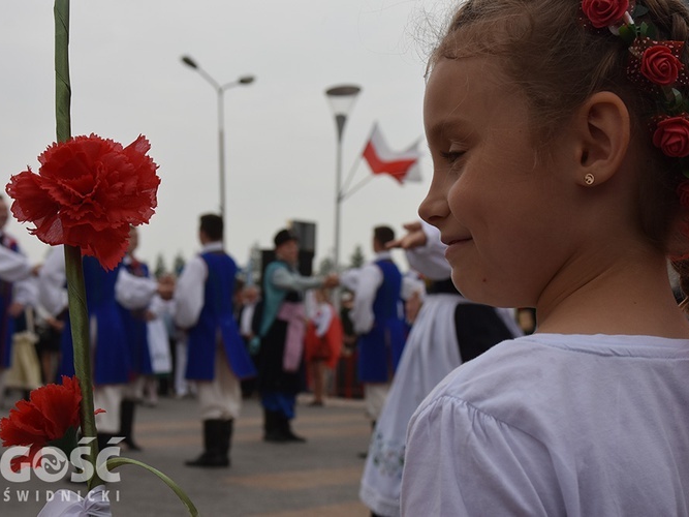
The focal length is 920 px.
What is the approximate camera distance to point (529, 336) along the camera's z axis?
0.90 meters

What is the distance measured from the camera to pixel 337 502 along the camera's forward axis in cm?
561

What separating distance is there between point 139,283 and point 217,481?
2.21 m

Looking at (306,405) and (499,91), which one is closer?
(499,91)

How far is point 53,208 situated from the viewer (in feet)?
2.81

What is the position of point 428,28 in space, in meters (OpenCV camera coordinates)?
(0.11, -0.29, 1.16)

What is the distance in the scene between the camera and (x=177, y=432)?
948cm

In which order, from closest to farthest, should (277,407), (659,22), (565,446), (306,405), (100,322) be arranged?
(565,446), (659,22), (100,322), (277,407), (306,405)

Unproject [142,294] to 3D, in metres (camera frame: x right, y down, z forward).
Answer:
(-1.72, 0.30, 7.85)

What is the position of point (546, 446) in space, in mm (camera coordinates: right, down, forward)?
(178, 165, 810)

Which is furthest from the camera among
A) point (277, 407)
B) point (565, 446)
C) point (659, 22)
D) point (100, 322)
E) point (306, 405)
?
point (306, 405)

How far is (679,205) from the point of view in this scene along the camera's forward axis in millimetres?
1014

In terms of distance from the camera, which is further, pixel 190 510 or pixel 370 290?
pixel 370 290

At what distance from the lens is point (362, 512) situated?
5292 mm

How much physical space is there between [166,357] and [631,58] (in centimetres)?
1339

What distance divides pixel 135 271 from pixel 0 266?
1746mm

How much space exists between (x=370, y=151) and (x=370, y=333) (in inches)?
145

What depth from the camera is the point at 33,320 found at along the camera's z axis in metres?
13.9

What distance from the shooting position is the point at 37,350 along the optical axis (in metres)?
14.1

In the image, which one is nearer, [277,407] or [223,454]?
[223,454]

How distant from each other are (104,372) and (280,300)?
269 centimetres

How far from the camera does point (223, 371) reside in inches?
290

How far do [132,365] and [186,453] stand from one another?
87 cm
